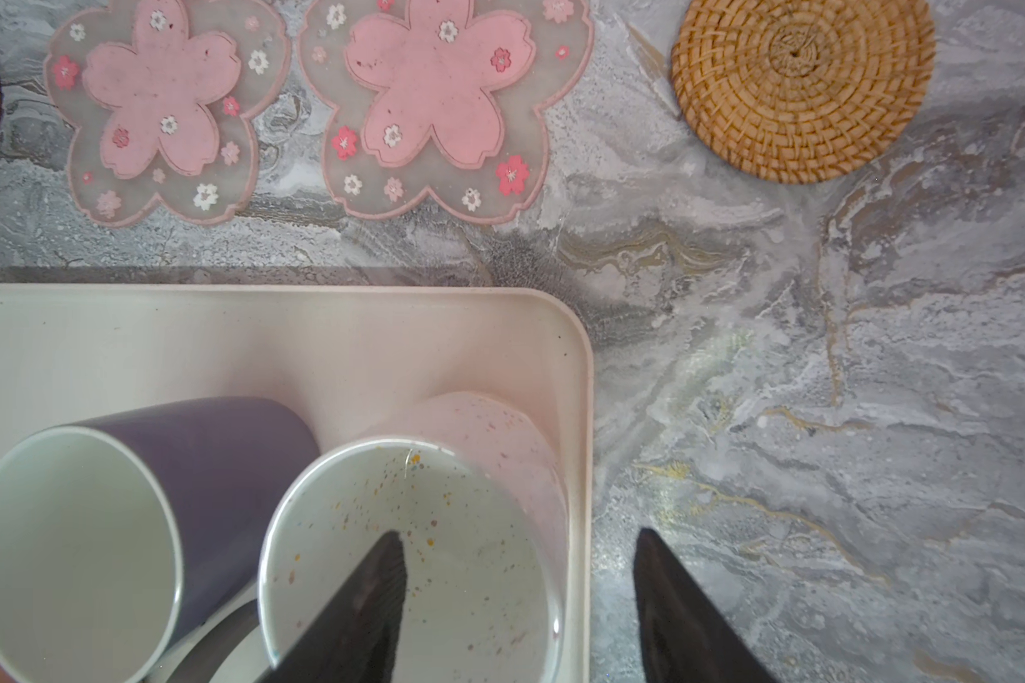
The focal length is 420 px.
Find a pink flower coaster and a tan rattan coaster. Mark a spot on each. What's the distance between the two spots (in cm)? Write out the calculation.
Pink flower coaster: pixel (444, 49), depth ~ 21.6 cm
Tan rattan coaster: pixel (802, 56), depth ~ 19.1 cm
Offset in the image plane ~ 16.7 cm
Depth offset = 21.6 - 19.1 = 2.5 cm
Distance = sqrt(offset in the image plane**2 + depth offset**2) = sqrt(16.7**2 + 2.5**2) = 16.9 cm
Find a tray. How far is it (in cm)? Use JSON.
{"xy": [39, 356], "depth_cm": 24.6}
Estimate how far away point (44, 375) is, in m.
0.246
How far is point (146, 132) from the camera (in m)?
0.239
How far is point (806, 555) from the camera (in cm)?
19.1
